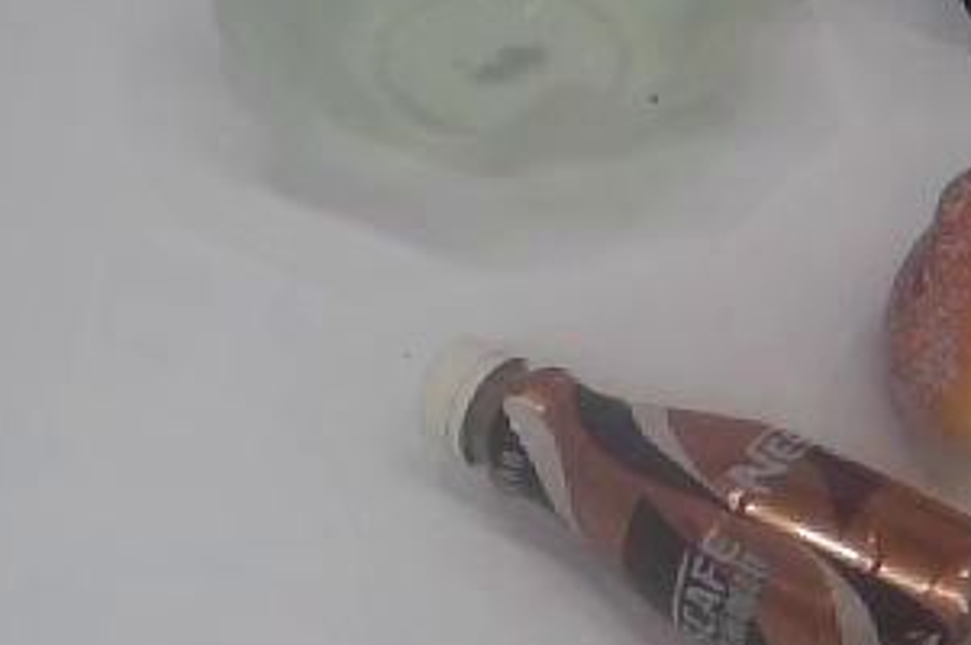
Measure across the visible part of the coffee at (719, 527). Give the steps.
Physical span: about 5.4 cm
Opposite edges: (673, 622), (769, 429)
Apparent span = sqrt((769 - 673)^2 + (622 - 429)^2) = 216 px
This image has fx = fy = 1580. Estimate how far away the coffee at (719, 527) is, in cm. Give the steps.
Depth = focal length * physical span / apparent span = 1580 * 5.4 / 216 = 39.5 cm
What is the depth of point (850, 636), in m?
0.370
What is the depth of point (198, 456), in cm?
46.9
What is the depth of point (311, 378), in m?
0.488
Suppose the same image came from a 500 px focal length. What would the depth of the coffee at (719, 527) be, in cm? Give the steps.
Depth = focal length * physical span / apparent span = 500 * 5.4 / 216 = 12.5 cm
